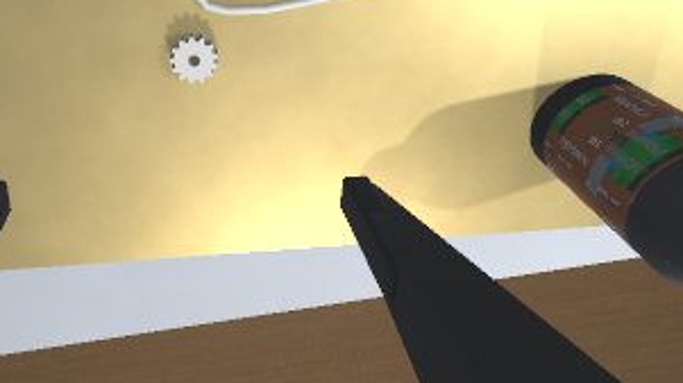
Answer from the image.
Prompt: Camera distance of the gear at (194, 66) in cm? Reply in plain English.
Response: The gear at (194, 66) sits about 28.1 cm away.

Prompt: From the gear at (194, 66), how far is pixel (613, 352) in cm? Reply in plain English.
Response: The distance is about 163.2 cm.

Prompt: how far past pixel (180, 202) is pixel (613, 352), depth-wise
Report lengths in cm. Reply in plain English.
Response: The gap is 135.6 cm.

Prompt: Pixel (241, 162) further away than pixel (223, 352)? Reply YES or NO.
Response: NO.

